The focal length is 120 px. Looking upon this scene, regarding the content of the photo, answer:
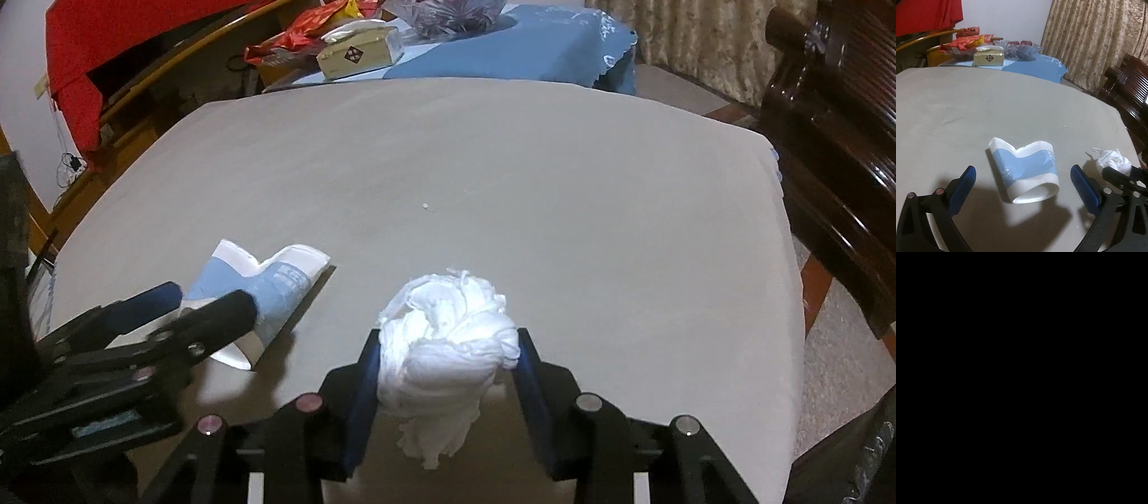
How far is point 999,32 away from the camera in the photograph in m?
1.318

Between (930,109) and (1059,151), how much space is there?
267 mm

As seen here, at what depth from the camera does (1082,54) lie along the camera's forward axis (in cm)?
153.9

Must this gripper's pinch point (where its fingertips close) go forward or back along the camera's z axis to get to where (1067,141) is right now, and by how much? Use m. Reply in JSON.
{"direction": "forward", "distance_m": 0.063}

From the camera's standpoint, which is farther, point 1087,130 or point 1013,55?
point 1013,55

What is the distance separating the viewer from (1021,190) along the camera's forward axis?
0.090m

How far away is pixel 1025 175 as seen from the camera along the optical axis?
0.097 m

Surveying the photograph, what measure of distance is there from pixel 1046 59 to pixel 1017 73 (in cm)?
41.4

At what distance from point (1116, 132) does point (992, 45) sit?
0.640 metres

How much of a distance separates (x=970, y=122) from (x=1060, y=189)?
0.175 meters

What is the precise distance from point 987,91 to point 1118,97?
54.11 inches

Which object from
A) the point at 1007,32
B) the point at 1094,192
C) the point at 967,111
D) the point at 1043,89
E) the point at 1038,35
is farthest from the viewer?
the point at 1038,35

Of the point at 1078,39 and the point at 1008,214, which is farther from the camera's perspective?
the point at 1078,39

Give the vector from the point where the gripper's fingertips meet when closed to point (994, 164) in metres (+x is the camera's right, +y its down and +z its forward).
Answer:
(-0.036, 0.009, 0.016)

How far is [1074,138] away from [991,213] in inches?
7.02

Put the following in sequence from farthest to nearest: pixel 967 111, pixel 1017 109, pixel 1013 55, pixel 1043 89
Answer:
1. pixel 1013 55
2. pixel 1043 89
3. pixel 1017 109
4. pixel 967 111

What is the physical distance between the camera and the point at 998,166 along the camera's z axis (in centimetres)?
11.2

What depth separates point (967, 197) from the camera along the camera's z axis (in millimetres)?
107

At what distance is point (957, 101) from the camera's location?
228 millimetres

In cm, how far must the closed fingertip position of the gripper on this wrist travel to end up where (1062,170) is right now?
6.5

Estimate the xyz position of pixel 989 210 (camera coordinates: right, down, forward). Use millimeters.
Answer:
(-37, 92, 102)

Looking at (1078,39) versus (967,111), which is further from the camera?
(1078,39)

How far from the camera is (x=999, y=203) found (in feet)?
0.364

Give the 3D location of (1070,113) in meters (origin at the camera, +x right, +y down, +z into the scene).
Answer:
(0.111, -0.029, 0.253)

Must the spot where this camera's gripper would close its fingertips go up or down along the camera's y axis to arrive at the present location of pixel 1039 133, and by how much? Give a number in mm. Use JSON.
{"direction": "up", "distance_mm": 29}

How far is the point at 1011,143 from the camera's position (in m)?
0.173

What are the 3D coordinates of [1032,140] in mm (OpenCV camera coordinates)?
(16, 22, 183)
